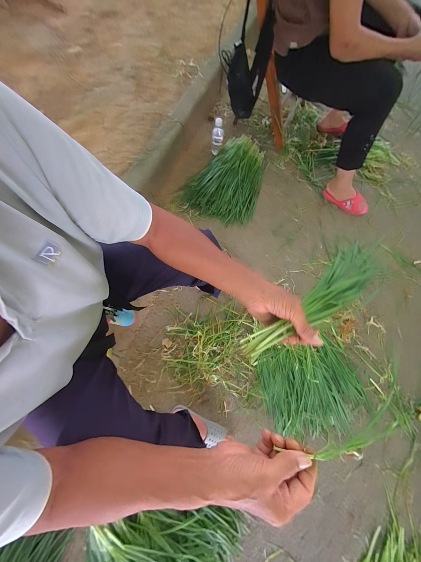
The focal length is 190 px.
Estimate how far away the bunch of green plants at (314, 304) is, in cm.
36.9
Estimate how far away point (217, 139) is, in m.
0.99
